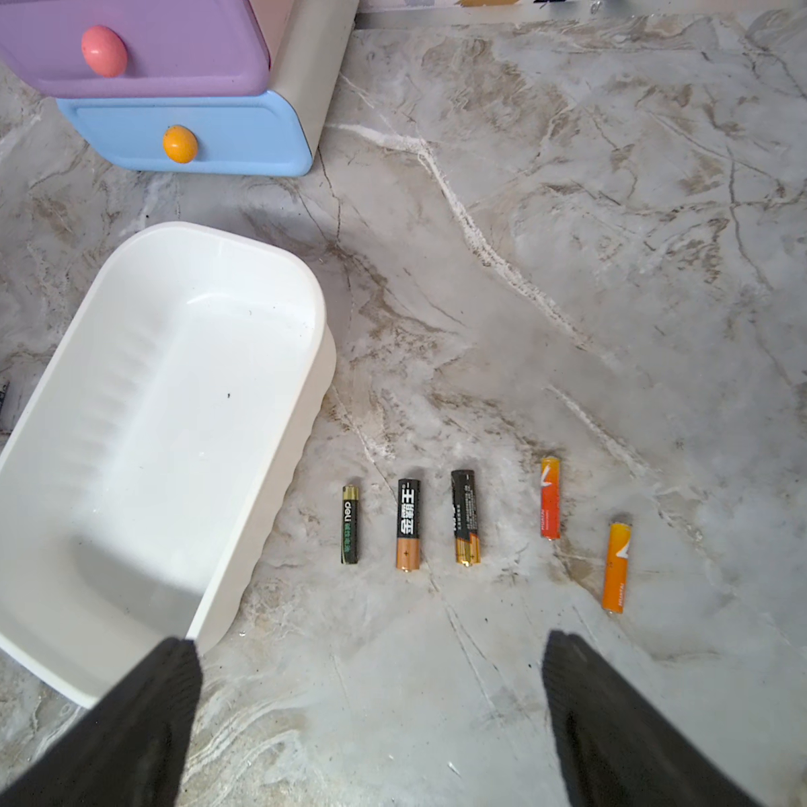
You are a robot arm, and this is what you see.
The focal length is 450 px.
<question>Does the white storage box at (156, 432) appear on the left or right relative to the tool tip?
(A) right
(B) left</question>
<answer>B</answer>
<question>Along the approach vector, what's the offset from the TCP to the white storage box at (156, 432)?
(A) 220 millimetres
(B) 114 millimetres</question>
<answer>A</answer>
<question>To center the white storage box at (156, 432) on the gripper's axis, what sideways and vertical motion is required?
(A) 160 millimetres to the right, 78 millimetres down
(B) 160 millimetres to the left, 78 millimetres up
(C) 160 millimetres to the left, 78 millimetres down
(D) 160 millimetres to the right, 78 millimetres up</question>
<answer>C</answer>
